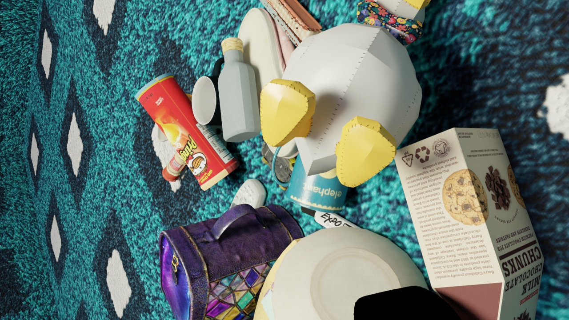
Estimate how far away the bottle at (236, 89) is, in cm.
65.3
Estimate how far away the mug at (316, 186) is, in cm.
56.6
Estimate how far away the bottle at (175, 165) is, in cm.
95.0
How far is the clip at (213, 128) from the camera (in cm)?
83.7
